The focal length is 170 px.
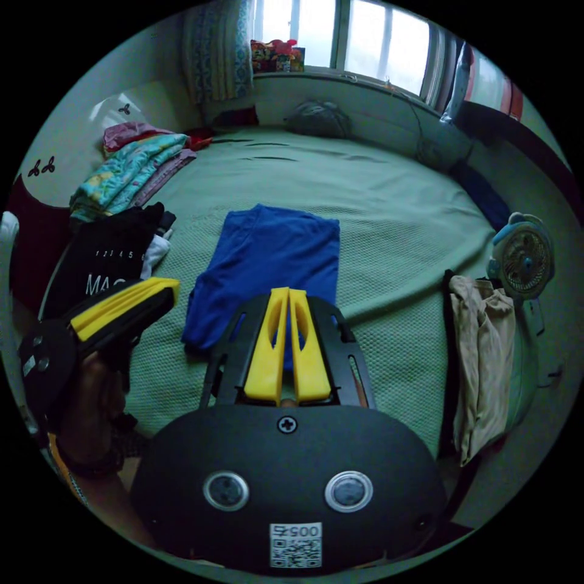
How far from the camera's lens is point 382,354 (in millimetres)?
276

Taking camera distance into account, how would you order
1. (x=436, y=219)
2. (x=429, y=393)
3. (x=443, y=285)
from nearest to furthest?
(x=429, y=393)
(x=443, y=285)
(x=436, y=219)

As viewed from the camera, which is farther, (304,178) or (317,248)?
(304,178)

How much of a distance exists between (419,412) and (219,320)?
16.07 inches

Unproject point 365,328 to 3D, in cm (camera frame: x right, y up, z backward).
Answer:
(13.1, -6.0, -29.4)

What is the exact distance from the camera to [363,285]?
33.4 cm

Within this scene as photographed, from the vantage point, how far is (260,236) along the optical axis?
1.129 ft

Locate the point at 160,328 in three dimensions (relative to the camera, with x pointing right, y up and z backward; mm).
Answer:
(-265, -64, -273)

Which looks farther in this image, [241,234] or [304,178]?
[304,178]

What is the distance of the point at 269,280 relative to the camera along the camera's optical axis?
12.19 inches

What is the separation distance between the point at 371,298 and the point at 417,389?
20.8 centimetres

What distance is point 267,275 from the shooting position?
313 millimetres

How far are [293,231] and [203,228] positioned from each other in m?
0.24

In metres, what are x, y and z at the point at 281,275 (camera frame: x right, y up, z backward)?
(-0.024, 0.040, -0.317)

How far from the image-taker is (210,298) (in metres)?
0.28

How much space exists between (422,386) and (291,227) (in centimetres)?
43.3

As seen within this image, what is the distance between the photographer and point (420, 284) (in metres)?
0.31

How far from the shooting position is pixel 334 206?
1.432 ft

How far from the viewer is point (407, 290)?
0.31 meters

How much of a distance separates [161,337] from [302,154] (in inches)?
35.94

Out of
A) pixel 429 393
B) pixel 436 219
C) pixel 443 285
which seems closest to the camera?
pixel 429 393

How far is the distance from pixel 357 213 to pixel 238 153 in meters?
0.71

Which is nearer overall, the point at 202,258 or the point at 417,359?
the point at 417,359
